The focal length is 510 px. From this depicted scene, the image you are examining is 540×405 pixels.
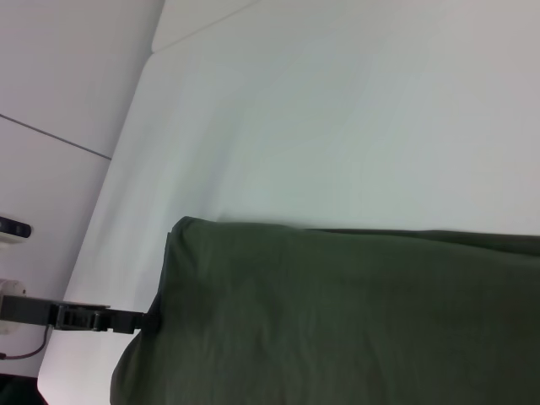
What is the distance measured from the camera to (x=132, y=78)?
95.5 centimetres

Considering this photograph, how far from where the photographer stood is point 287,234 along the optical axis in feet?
1.42

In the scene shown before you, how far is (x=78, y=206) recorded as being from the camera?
91.8 cm

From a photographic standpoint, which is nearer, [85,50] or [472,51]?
[472,51]

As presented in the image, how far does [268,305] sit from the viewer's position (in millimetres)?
422

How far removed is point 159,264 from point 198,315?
16.2cm

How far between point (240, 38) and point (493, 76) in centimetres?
39.3

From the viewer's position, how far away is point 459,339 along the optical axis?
28.4 cm

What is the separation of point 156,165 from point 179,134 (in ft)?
0.21

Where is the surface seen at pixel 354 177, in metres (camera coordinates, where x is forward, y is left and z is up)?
(0.395, -0.062, 0.021)

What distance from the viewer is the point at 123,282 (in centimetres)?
70.6

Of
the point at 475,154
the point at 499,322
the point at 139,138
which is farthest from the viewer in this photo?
the point at 139,138

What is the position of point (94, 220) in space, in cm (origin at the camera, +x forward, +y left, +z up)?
(88.9, 31.1, -2.8)

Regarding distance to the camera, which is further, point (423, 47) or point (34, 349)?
point (34, 349)

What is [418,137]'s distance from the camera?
14.14 inches

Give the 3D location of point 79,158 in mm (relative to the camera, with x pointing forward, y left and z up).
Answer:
(912, 346, 82)

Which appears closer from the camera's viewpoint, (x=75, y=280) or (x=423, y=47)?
(x=423, y=47)

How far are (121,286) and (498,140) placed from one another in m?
0.55

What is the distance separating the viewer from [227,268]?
47.7 cm

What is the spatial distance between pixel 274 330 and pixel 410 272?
0.435 feet

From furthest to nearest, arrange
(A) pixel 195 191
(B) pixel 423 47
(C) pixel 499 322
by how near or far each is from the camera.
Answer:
(A) pixel 195 191 > (B) pixel 423 47 > (C) pixel 499 322

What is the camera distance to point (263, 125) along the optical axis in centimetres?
52.6

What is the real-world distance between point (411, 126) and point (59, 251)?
731 millimetres
